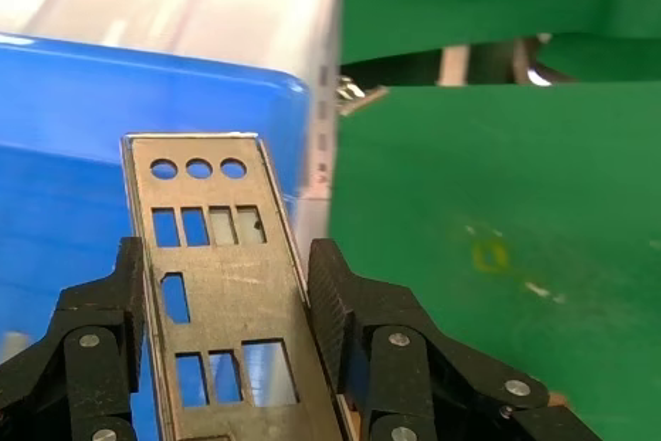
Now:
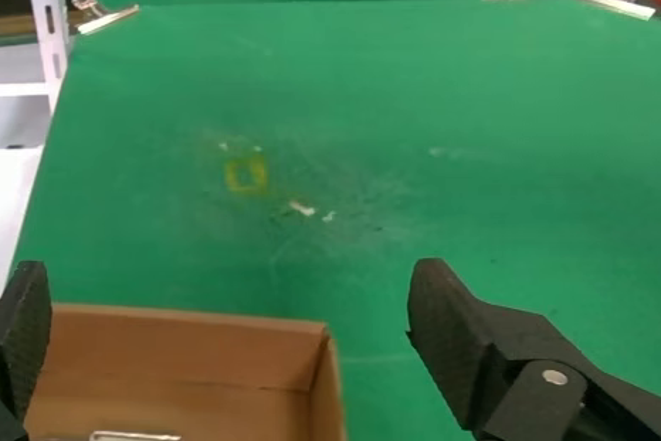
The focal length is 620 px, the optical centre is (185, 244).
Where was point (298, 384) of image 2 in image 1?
hidden
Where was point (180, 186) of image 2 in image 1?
[437, 263]
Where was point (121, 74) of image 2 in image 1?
[379, 158]
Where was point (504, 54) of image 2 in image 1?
out of view
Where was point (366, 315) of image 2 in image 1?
[590, 383]
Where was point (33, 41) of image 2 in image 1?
hidden
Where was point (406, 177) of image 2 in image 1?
[628, 268]
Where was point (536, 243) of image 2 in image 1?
out of view
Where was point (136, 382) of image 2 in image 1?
hidden
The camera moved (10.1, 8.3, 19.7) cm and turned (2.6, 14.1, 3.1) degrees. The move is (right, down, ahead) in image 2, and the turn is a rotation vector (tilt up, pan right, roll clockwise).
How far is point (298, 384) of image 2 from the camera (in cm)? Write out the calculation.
Same point in image 1: hidden, so can't triangulate
Depth: about 33.5 cm
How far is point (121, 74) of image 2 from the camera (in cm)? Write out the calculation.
Same point in image 1: (379, 158)
Lens distortion: small
Without the rotation = (379, 158) rotated by (-2.6, -14.1, -3.1) degrees = (216, 184)
Parallax in y = 184 - 74 = 110 px
Pixels from centre = 184 - 244 = -60 px
Depth = (focal length * move down - pixels from centre * move ahead) / parallax = (620 * 8.3 - (-60) * 19.7) / 110 = (5146 - (-1182)) / 110 = 6328 / 110 = 57.5 cm
